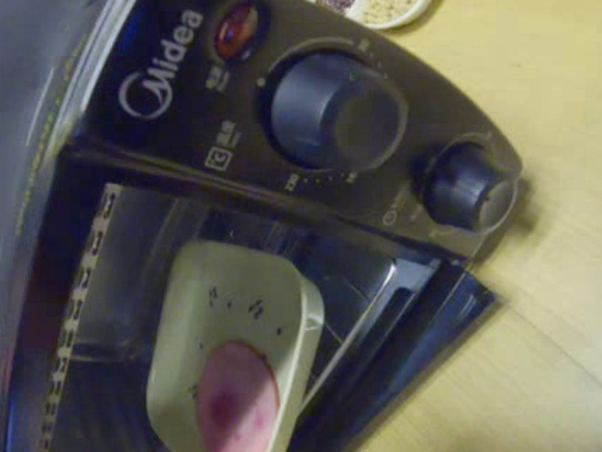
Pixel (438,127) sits 0.146 m from the camera.
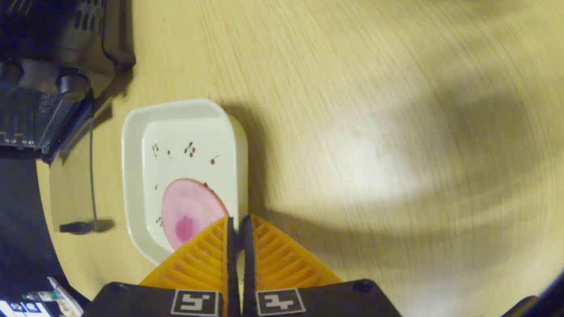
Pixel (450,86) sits 0.107 m from the camera.
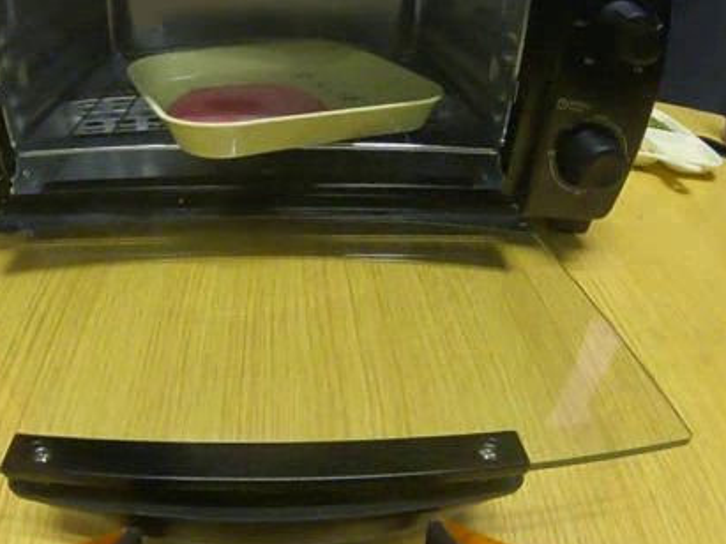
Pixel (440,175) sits 0.287 m from the camera.
